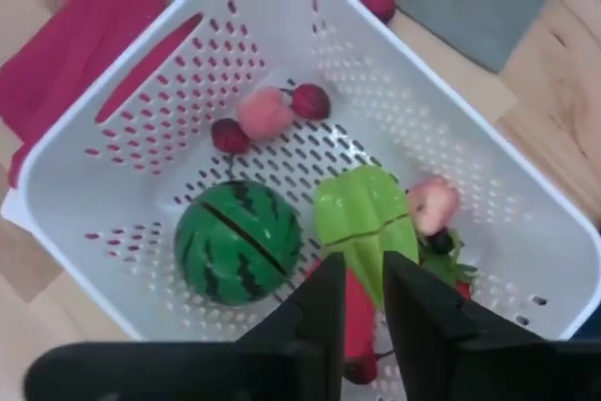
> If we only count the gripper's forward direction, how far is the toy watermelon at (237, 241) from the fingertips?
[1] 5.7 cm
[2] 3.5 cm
1
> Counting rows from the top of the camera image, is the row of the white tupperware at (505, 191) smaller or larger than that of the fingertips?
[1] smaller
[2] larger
1
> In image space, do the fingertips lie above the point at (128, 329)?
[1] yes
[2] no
1
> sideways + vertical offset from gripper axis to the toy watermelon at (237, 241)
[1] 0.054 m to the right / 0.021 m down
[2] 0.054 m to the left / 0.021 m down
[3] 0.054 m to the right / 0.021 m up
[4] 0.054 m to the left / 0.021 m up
2
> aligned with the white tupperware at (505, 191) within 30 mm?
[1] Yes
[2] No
2
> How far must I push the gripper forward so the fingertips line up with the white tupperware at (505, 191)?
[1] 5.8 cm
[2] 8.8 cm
1
